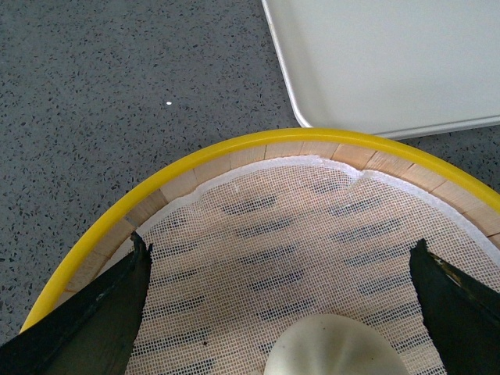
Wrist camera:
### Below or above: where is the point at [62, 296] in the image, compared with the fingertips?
below

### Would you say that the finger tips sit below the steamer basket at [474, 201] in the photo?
yes

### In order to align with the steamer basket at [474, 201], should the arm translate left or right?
right

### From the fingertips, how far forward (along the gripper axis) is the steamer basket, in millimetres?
40 millimeters

